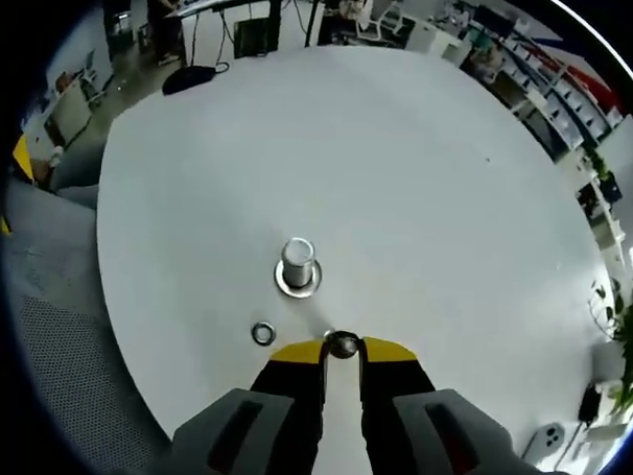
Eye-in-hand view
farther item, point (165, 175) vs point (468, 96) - Point (468, 96)
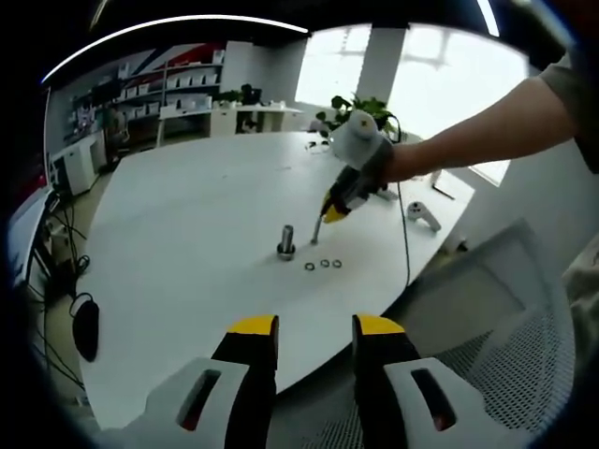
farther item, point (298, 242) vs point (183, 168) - Point (183, 168)
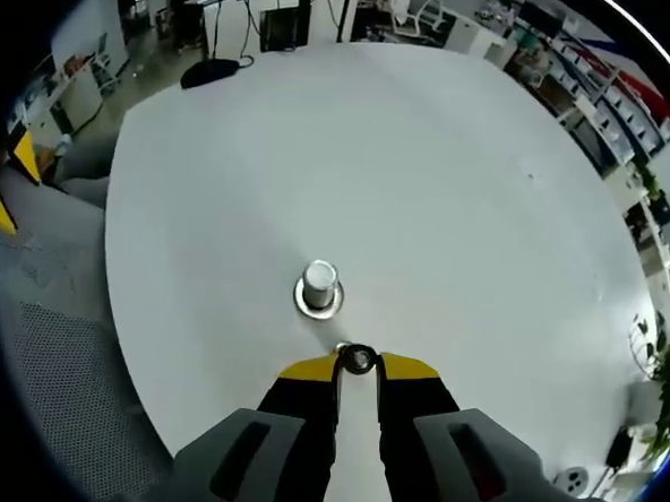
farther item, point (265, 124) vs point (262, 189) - Point (265, 124)
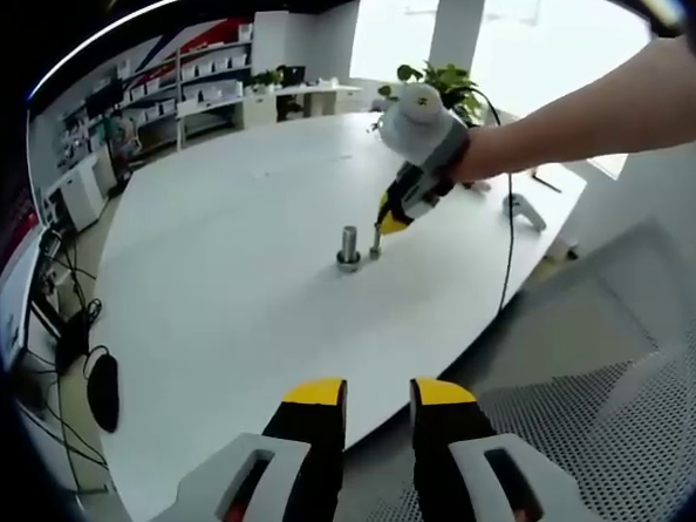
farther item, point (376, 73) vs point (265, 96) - Point (376, 73)
